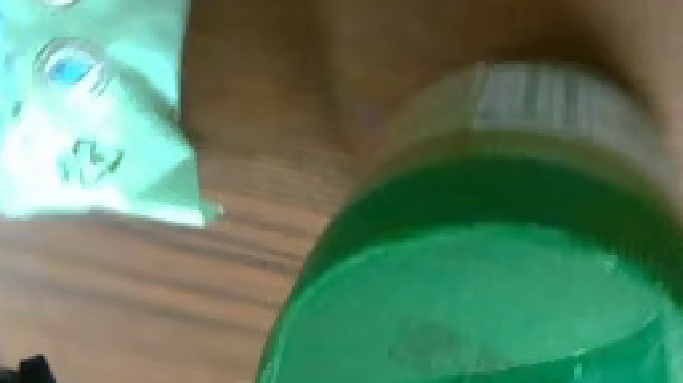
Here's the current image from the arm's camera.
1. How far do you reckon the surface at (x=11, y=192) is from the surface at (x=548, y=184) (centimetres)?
11.1cm.
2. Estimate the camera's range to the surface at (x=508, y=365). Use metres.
0.111m.
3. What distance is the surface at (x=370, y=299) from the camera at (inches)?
4.4in.
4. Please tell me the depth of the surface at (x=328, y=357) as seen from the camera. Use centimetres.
11.6cm.
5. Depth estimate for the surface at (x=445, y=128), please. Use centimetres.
14.1cm.
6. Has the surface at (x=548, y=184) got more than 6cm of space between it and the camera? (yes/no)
Yes.
